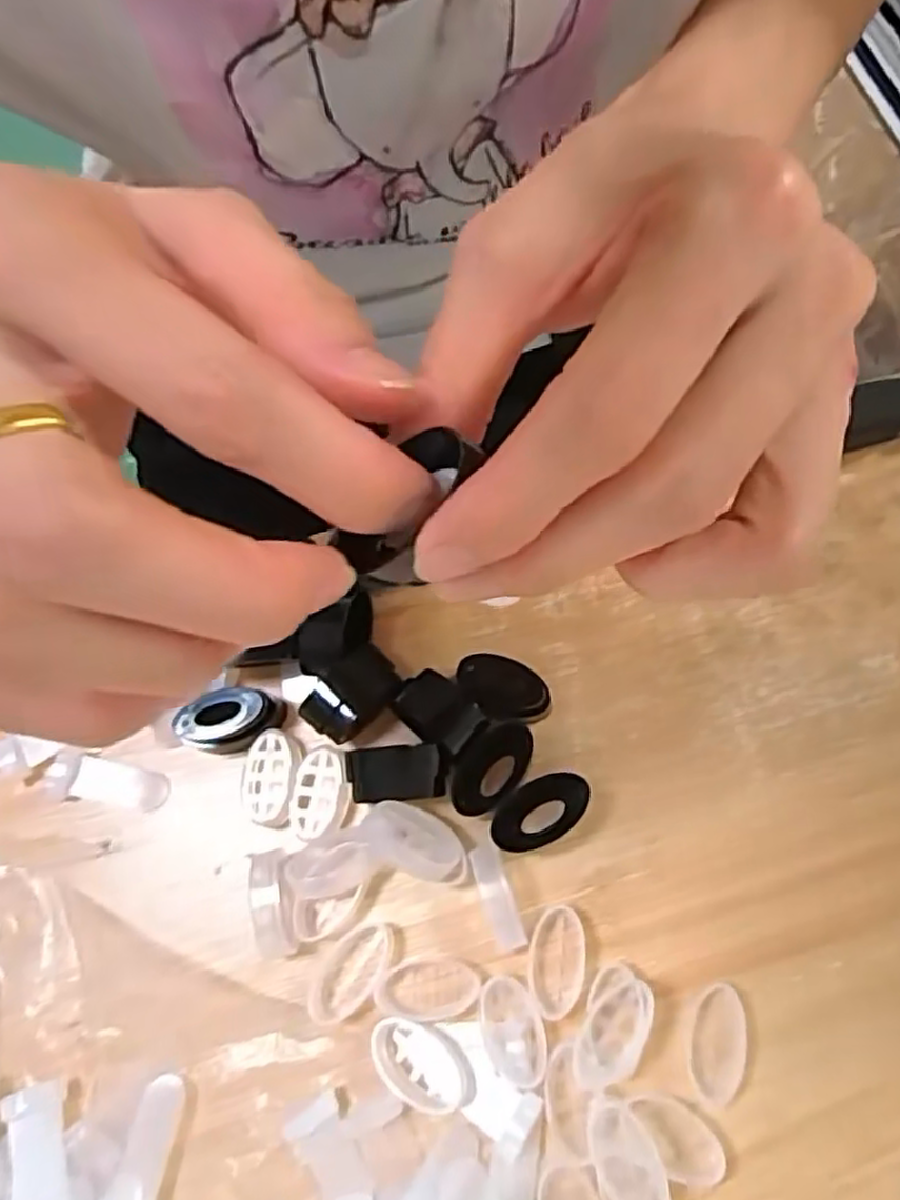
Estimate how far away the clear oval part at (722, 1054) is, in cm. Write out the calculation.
Opposite edges: (719, 983), (719, 1109)
True size ≈ 3.9 cm
Size in the image = 1109 − 983 = 126 px
Focal length ≈ 780 px
Distance = focal length × true size ÷ size in the image = 780 × 3.9 ÷ 126 = 24.1 cm
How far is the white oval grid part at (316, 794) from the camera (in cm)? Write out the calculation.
Opposite edges: (329, 747), (312, 841)
True size ≈ 3.3 cm
Size in the image = √((329 − 312)² + (841 − 747)²) = 96 px
Distance = focal length × true size ÷ size in the image = 780 × 3.3 ÷ 96 = 26.8 cm
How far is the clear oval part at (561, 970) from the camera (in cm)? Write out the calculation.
Opposite edges: (558, 905), (558, 1022)
True size ≈ 3.7 cm
Size in the image = 1022 − 905 = 117 px
Distance = focal length × true size ÷ size in the image = 780 × 3.7 ÷ 117 = 24.7 cm
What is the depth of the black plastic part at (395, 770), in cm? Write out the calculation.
Opposite edges: (346, 777), (447, 771)
True size ≈ 3.4 cm
Size in the image = √((447 − 346)² + (777 − 771)²) = 101 px
Distance = focal length × true size ÷ size in the image = 780 × 3.4 ÷ 101 = 26.3 cm
